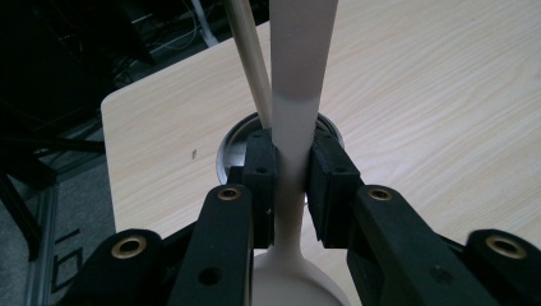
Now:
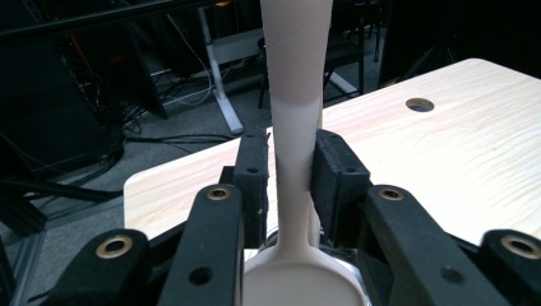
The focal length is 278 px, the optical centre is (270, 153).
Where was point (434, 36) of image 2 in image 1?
out of view
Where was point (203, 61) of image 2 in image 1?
[186, 2]
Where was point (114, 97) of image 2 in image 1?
[98, 49]
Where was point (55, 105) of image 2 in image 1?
[37, 59]
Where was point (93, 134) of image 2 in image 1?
[84, 87]
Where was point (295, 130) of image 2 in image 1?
moved
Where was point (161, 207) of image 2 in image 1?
[137, 117]
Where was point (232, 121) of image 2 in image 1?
hidden
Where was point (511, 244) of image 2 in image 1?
on the gripper
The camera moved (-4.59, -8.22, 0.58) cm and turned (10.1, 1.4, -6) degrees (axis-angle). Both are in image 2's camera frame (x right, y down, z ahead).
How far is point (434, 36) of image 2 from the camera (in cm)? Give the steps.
Match in image 1: out of view, so can't triangulate
Depth: about 133.2 cm
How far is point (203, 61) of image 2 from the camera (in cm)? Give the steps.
Match in image 1: (186, 2)
Lens distortion: small
Without the rotation = (186, 2) rotated by (-10.1, -1.4, 6) degrees = (198, 52)
Parallax in y = 52 - 61 = -9 px, too small to triangulate
Depth: about 192.2 cm
